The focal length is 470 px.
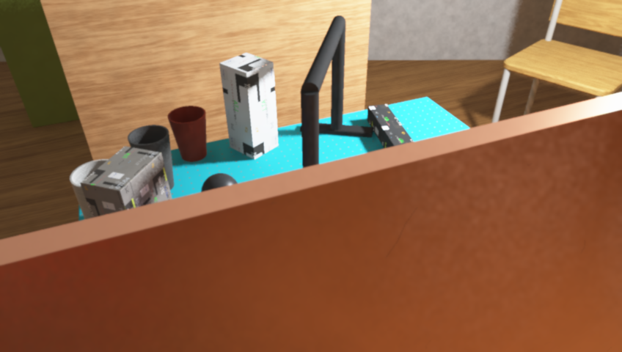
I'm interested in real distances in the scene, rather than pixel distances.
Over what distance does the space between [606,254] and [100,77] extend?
1150mm

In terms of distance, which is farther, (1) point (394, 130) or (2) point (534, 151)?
(1) point (394, 130)

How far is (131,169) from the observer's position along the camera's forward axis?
0.654 m

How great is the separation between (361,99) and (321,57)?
82.7 cm

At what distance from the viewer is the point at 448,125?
107.5 centimetres

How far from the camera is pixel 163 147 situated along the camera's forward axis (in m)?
0.828

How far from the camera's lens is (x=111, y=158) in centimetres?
67.5

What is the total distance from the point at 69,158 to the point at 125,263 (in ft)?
7.608

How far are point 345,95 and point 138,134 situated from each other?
0.805m

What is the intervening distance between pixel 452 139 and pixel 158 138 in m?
0.675

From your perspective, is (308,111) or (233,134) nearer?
(308,111)

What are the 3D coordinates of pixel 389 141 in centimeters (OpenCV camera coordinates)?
(15.8, -7.1, 96.2)

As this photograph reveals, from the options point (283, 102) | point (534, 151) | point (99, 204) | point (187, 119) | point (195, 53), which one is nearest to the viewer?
point (534, 151)

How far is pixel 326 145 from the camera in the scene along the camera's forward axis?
101.1 centimetres

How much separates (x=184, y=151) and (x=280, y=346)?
0.671 meters

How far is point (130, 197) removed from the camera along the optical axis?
2.084 feet

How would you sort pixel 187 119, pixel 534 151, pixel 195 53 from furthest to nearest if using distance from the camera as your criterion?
1. pixel 195 53
2. pixel 187 119
3. pixel 534 151

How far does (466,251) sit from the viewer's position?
0.368 meters

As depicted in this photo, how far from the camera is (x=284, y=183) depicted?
27.4 centimetres

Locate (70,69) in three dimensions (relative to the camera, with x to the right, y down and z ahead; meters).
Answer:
(-0.589, -0.262, 1.163)

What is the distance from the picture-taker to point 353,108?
1555 mm

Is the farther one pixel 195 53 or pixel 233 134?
pixel 195 53

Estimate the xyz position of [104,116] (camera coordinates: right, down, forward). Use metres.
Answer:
(-0.548, -0.157, 1.258)
